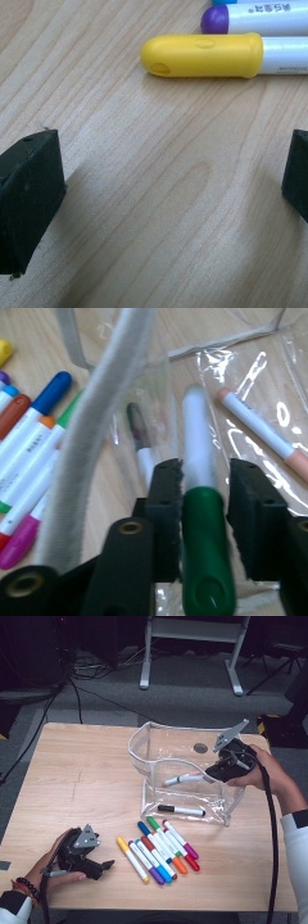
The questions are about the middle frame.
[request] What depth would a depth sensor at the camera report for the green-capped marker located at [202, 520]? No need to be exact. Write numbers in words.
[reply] nine centimetres
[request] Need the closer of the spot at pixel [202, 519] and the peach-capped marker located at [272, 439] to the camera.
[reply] the spot at pixel [202, 519]
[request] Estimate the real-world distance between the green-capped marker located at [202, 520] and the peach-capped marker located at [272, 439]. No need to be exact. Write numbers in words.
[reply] nineteen centimetres
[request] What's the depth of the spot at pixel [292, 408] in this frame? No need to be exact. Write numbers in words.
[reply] twenty-six centimetres
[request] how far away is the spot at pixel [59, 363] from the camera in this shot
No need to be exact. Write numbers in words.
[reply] twenty-nine centimetres
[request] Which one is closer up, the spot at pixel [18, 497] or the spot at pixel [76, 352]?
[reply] the spot at pixel [76, 352]
